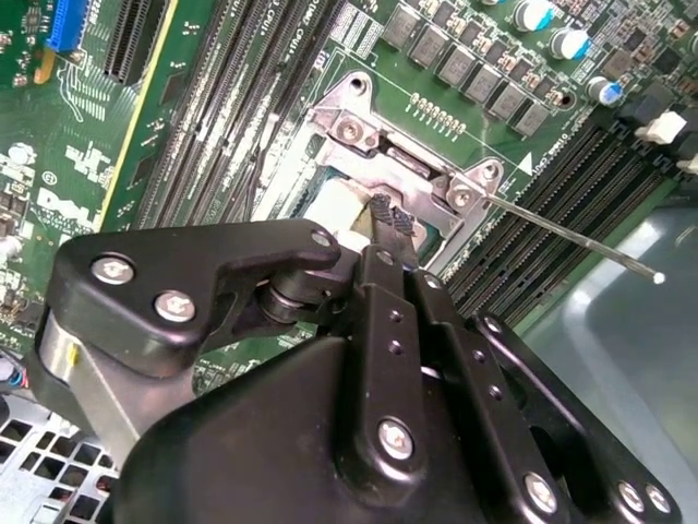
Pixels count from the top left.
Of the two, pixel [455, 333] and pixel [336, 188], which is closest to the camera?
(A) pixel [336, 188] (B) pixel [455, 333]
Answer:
(B)
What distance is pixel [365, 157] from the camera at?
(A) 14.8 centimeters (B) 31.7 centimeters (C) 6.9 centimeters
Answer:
(A)
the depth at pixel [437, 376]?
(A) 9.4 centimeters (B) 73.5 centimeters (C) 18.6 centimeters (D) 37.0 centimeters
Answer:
(A)
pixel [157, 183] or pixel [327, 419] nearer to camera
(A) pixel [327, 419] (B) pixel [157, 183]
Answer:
(A)
